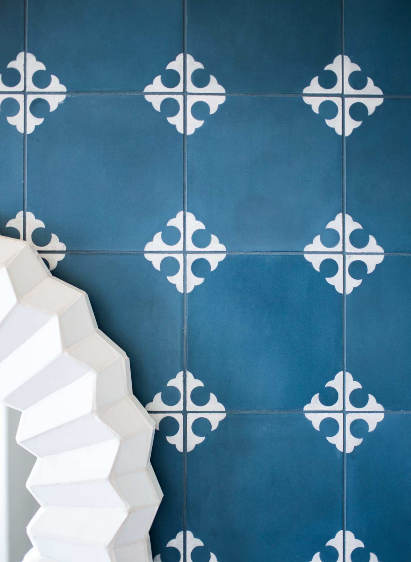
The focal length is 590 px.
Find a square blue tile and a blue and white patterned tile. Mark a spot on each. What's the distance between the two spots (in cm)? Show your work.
Square blue tile: at (104, 172), depth ≈ 74.2 cm
Blue and white patterned tile: at (265, 173), depth ≈ 74.7 cm
Gap in the image plane ≈ 20.4 cm
Depth gap = 74.7 − 74.2 = 0.5 cm
Straight-line distance = √(gap in the image plane² + depth gap²) = √(20.4² + 0.5²) = 20.4 cm
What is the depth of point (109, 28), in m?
0.743
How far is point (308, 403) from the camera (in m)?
0.744
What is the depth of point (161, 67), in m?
0.746
